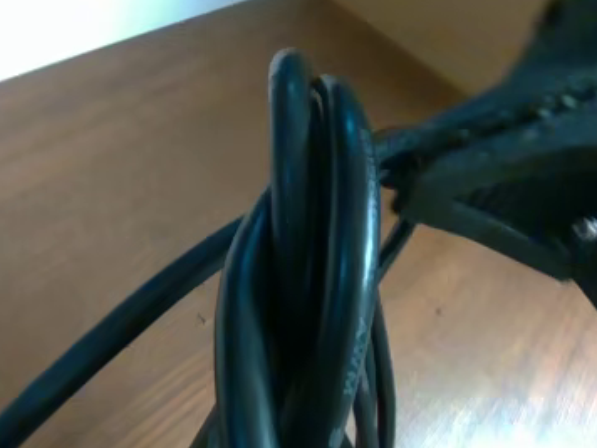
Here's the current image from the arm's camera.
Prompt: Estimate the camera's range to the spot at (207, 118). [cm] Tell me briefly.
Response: Relative to the camera, the spot at (207, 118) sits at a depth of 67.1 cm.

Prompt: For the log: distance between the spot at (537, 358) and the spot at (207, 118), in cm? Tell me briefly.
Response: Going straight from the spot at (537, 358) to the spot at (207, 118) covers 46.7 cm.

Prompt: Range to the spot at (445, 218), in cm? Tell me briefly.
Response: The distance between the lens and the spot at (445, 218) is 14.4 cm.

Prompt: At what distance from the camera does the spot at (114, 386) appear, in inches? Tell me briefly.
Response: The spot at (114, 386) is at a depth of 17.3 in.

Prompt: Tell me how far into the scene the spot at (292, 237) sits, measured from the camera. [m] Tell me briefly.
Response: The spot at (292, 237) is at a depth of 0.070 m.

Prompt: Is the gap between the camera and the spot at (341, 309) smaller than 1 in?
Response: nope

